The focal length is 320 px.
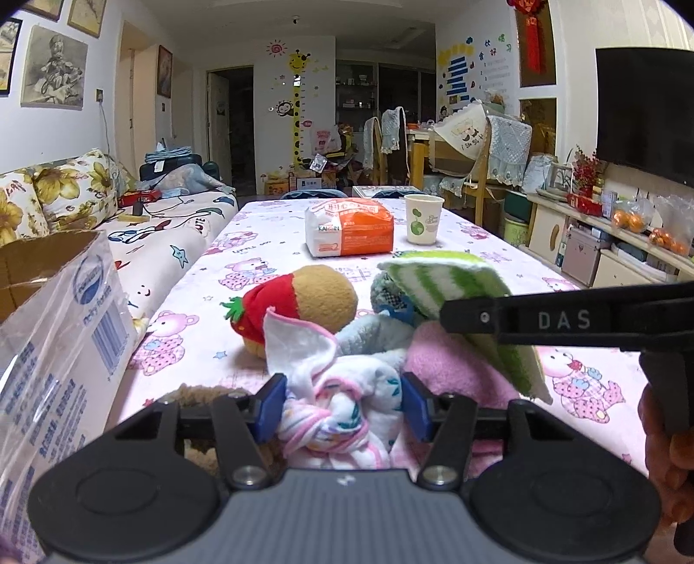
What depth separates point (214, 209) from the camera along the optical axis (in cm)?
109.0

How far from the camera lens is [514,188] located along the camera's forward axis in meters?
1.489

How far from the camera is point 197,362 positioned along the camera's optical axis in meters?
0.205

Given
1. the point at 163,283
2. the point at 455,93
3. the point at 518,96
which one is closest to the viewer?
the point at 163,283

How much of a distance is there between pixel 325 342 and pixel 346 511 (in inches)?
3.38

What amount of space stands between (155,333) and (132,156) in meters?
2.422

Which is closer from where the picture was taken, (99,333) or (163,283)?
(99,333)

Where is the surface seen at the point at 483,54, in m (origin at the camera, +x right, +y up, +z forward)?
(0.949, 1.724, 1.579)

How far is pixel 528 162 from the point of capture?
1.446m

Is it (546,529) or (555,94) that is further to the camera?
(555,94)

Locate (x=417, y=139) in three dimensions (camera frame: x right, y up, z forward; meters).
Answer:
(0.398, 0.909, 1.587)

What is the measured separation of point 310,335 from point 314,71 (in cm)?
359.7

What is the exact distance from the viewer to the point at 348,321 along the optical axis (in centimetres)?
20.2

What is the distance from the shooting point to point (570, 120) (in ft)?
3.607

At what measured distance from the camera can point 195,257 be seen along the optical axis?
0.785 meters

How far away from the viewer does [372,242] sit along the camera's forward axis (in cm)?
38.6

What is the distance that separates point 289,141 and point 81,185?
8.705 ft
